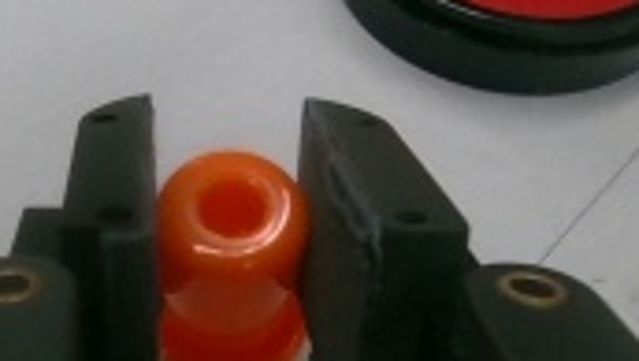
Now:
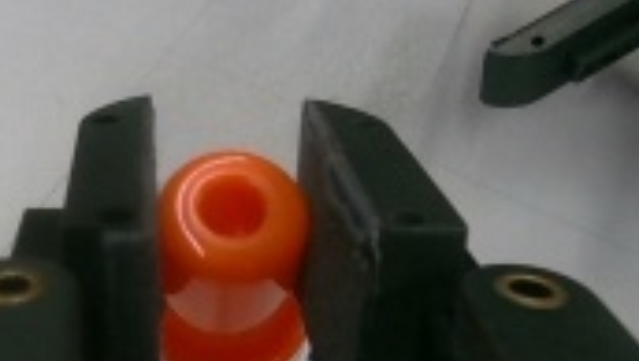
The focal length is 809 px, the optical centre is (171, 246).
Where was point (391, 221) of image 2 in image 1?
on the gripper
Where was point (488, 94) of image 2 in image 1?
moved
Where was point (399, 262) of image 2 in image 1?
on the gripper
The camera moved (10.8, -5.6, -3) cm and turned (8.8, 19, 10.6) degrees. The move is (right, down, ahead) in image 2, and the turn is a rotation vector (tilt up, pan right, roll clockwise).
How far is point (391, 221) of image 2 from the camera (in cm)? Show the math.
Match in image 1: it moves with the camera, so can't triangulate
Depth ≈ 8.2 cm
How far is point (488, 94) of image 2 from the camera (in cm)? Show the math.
Match in image 1: it moved, so can't triangulate
Depth ≈ 20.4 cm
